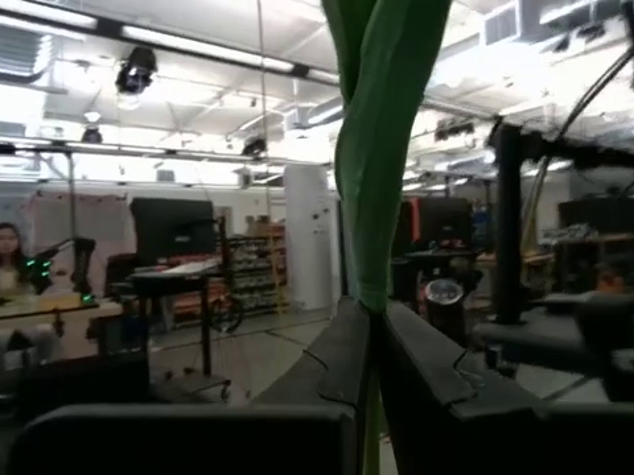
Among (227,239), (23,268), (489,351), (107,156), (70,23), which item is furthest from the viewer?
(107,156)

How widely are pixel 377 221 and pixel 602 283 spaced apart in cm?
622.1

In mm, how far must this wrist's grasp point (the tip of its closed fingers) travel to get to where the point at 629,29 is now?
757

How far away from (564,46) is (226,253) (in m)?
3.296

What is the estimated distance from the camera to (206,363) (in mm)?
3363

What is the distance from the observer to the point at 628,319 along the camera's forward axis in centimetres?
18.6

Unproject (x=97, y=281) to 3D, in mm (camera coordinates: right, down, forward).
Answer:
(-1459, 295, 2883)

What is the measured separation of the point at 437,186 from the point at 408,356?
517.8cm

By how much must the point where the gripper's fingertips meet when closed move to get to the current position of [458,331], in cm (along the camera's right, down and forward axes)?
(43.1, 27.7, 121.2)

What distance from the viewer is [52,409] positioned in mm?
2110

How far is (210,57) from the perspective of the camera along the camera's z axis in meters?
2.719

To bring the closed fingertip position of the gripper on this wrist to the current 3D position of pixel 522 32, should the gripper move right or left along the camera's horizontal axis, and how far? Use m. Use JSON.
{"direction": "right", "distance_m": 1.560}

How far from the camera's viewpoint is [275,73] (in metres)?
2.961

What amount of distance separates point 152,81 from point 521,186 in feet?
14.303

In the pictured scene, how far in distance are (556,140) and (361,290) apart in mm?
865

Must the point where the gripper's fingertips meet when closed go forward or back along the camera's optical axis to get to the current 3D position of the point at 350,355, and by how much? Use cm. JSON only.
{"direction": "back", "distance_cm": 3.7}

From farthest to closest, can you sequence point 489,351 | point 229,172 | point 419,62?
1. point 229,172
2. point 489,351
3. point 419,62

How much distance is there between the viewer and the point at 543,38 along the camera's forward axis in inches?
132.02

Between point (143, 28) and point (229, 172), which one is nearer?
point (143, 28)

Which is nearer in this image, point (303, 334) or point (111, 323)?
point (111, 323)

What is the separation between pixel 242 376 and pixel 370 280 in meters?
3.566

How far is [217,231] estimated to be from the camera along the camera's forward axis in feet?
10.772

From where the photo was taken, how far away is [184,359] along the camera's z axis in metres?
3.784

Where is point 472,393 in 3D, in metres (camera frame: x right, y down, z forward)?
(0.022, 0.022, 0.059)

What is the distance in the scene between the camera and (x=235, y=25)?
126.81 inches

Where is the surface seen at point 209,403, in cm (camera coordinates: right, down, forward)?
(-73.2, 113.2, 292.7)

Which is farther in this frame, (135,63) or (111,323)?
(135,63)
